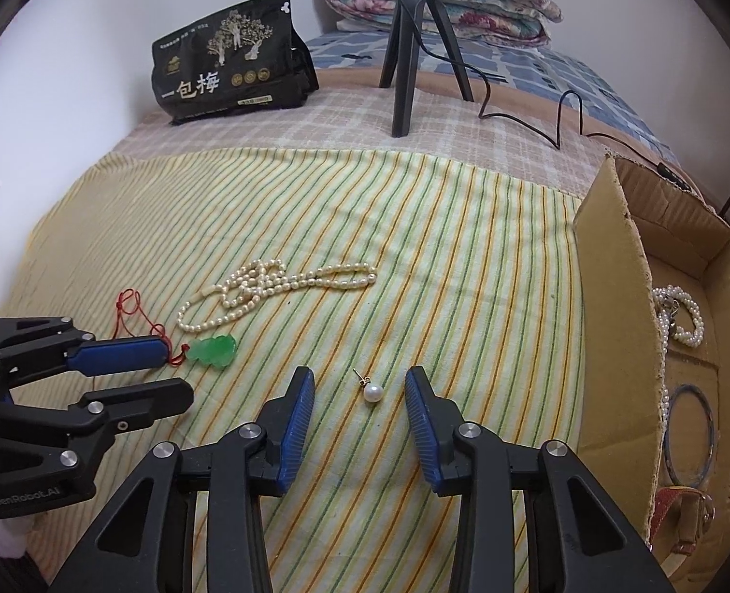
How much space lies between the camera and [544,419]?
0.355 ft

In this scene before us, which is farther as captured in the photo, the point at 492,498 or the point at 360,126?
the point at 360,126

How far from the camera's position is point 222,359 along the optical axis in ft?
0.440

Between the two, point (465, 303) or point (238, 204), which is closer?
point (465, 303)

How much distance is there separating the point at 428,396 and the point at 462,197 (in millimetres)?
136

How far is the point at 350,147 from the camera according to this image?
0.736 feet

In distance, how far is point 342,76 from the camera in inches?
13.58

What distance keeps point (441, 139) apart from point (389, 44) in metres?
0.162

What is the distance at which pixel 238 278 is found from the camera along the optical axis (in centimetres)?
15.9

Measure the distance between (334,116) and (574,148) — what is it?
25.8 cm

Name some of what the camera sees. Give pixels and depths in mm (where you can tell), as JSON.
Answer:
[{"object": "tangled pearl necklace", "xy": [274, 286]}, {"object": "bangle", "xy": [690, 441]}, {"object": "pearl stud earring", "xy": [372, 392], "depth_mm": 120}, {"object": "green jade pendant", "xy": [211, 351], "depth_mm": 136}, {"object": "cable", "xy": [521, 122]}, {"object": "black snack bag", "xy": [231, 64], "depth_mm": 252}]

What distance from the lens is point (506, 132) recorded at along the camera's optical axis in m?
0.237

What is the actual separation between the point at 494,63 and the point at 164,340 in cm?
74.7

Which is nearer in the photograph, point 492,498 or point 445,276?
point 492,498

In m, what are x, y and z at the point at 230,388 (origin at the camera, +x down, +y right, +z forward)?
(0.044, -0.064, 0.127)

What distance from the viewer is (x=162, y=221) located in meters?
0.196

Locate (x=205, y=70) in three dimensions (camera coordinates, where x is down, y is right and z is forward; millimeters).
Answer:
(-291, -203, 257)

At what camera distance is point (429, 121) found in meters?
0.248
